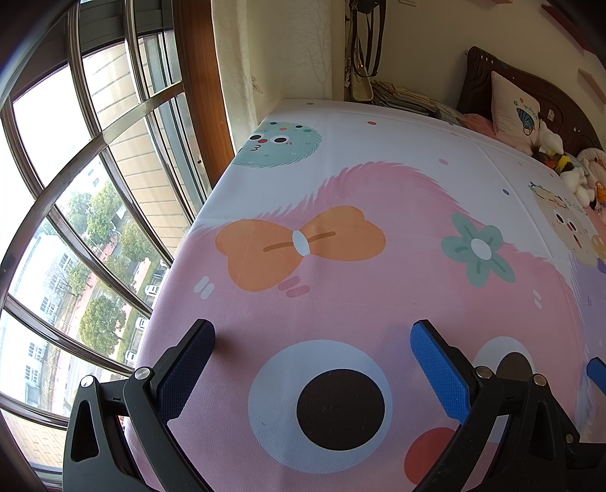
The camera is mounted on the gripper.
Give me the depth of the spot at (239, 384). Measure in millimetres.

88 mm

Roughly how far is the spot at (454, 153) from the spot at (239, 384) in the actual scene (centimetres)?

31.9 cm

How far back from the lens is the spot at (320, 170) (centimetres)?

18.2 cm

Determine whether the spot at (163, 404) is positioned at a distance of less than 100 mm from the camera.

Yes

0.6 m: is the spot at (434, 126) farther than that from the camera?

No

